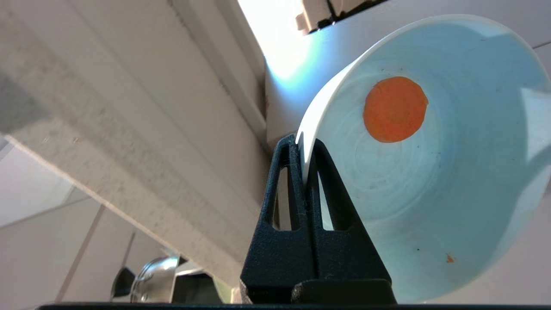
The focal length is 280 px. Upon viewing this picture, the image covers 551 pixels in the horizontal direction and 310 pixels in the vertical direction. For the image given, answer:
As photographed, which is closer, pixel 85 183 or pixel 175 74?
pixel 85 183

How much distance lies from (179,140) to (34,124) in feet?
0.34

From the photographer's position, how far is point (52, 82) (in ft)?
0.49

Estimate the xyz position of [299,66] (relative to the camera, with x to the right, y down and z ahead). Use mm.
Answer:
(61, -225, 668)

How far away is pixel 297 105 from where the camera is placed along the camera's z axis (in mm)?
571

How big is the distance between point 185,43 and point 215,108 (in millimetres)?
93

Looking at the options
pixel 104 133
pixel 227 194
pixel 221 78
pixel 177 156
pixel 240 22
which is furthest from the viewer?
pixel 240 22

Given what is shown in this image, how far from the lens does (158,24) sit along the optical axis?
1.031 feet

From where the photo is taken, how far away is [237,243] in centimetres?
28.8

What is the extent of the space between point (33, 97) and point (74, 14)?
6.1 cm

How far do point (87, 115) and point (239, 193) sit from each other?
186 millimetres

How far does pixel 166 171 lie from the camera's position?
21.3 centimetres

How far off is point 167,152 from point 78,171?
2.43 inches

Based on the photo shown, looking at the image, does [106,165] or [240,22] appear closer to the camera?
[106,165]

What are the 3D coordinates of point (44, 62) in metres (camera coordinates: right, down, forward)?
(-0.120, -0.052, 0.145)

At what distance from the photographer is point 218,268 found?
0.28 metres

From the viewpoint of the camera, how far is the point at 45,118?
0.15 meters

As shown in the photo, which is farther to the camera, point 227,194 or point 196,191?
point 227,194

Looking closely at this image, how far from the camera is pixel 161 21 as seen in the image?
12.73 inches

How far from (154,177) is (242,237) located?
128 millimetres

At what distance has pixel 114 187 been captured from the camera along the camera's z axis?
186 mm

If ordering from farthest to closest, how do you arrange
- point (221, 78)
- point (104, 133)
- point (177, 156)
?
point (221, 78), point (177, 156), point (104, 133)

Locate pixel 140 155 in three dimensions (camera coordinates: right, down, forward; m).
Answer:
(-0.092, -0.004, 0.193)
